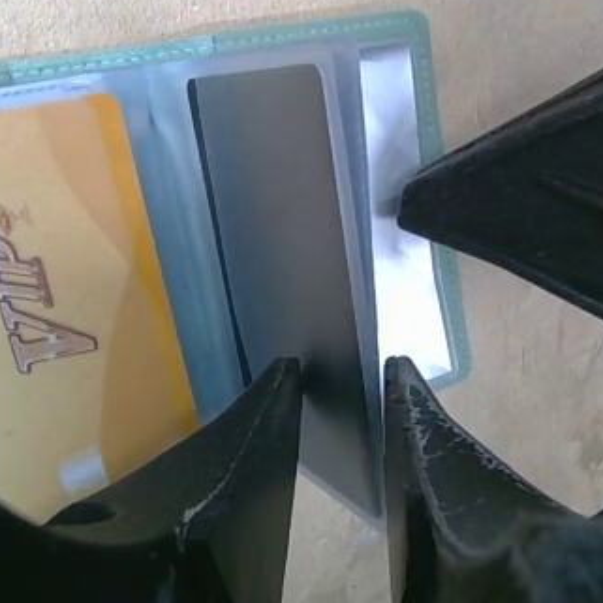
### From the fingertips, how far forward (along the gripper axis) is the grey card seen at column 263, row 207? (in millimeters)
Roughly 23 mm

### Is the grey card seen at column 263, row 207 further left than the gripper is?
Yes

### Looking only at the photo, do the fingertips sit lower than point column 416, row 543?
No

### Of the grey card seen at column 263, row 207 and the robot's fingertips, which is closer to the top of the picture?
The grey card seen at column 263, row 207

